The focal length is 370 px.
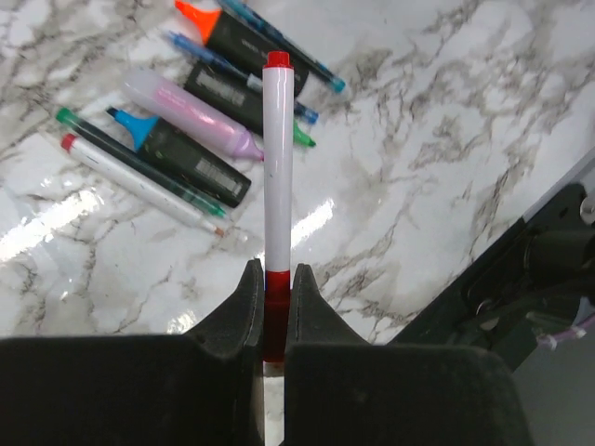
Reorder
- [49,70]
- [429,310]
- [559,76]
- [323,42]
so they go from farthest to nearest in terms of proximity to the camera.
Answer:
1. [559,76]
2. [429,310]
3. [323,42]
4. [49,70]

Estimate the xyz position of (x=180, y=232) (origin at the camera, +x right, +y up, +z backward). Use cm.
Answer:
(-8.1, -0.4, -24.9)

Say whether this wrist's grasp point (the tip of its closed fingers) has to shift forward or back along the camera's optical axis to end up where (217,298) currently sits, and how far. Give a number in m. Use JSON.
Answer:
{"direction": "forward", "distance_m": 0.110}

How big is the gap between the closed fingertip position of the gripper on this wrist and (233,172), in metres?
0.121

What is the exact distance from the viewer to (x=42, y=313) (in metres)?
0.220

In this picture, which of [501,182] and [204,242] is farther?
[501,182]

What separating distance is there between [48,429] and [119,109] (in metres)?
0.243

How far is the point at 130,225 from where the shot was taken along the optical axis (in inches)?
9.32

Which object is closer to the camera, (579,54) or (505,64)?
(505,64)

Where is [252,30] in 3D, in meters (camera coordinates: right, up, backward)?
(-0.033, 0.137, -0.252)

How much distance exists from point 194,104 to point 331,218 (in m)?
0.131

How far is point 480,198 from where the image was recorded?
350mm

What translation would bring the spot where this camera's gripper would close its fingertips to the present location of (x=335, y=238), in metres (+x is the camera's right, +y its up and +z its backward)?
(0.035, 0.010, -0.144)

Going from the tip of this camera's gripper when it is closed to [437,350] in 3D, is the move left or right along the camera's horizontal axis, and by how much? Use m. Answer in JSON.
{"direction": "right", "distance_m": 0.019}

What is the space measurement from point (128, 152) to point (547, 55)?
42.0 cm

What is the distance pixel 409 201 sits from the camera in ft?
1.047

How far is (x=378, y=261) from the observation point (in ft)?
1.014

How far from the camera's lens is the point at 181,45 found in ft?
0.783

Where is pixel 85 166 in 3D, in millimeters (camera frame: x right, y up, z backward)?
(-134, 38, -226)

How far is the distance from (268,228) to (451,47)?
307mm

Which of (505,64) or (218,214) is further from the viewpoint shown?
(505,64)

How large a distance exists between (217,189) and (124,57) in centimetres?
10.3

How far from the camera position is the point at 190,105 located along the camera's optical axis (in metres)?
0.235

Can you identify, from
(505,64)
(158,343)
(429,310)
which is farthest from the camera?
(505,64)

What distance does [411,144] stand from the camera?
31.8 centimetres

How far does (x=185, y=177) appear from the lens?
23.8cm

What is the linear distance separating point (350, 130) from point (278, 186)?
19.4cm
